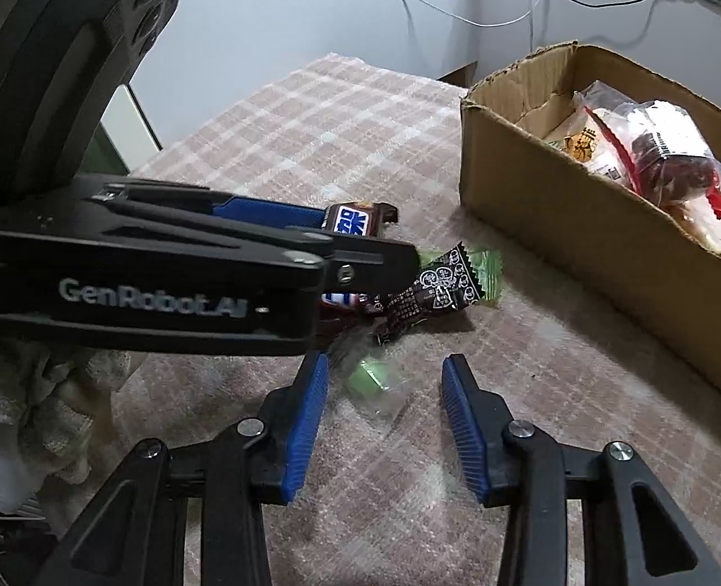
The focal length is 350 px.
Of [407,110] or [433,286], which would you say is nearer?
[433,286]

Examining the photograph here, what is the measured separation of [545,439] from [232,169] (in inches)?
9.96

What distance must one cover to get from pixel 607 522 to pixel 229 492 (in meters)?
0.08

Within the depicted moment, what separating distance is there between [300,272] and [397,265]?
0.06 meters

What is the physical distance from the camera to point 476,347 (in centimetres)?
13.6

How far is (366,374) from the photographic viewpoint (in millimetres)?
136

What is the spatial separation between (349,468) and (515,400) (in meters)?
0.07

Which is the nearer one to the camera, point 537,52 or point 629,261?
point 629,261

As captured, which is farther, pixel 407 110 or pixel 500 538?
pixel 407 110

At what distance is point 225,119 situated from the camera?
29.4cm

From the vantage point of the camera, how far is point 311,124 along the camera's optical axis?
25.5cm

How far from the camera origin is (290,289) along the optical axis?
6.3 cm

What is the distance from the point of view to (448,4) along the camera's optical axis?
1.431 ft

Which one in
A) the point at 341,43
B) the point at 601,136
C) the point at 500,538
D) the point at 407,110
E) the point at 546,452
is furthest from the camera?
the point at 341,43

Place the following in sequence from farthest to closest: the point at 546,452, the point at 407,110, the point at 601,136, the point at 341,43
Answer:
the point at 341,43 → the point at 407,110 → the point at 601,136 → the point at 546,452

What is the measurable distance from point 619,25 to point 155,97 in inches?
26.40

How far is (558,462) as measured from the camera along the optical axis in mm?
61

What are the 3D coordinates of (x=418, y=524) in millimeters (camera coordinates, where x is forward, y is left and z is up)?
(101, -19, -81)

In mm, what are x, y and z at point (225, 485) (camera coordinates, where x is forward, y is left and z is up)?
(58, 27, -38)

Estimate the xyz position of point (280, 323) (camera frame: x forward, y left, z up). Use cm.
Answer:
(6.5, 1.5, -0.6)

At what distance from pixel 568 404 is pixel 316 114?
0.27 metres

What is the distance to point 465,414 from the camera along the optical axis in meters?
0.09

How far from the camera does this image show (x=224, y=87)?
31.3 centimetres
